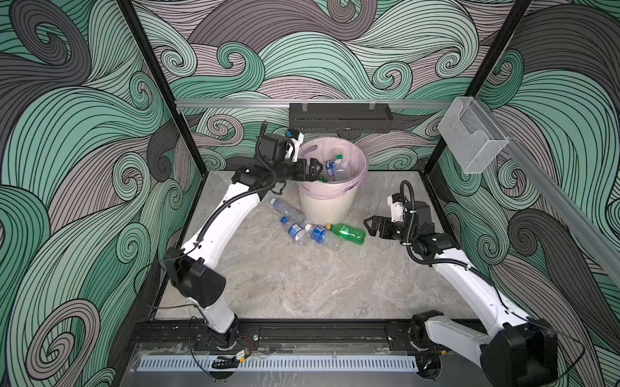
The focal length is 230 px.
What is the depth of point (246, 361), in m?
0.712
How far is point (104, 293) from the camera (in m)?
0.661
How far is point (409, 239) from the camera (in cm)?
61.5
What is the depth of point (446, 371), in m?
0.703
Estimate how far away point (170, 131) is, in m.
0.982
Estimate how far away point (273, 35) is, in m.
0.800
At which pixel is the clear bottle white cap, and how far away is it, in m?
(286, 210), 1.025 m
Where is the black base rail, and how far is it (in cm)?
(277, 336), 76.1 cm
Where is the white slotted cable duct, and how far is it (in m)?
(285, 362), 0.711 m
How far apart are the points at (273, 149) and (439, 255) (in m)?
0.458
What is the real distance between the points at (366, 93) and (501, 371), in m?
0.897
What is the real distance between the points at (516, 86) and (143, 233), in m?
1.336
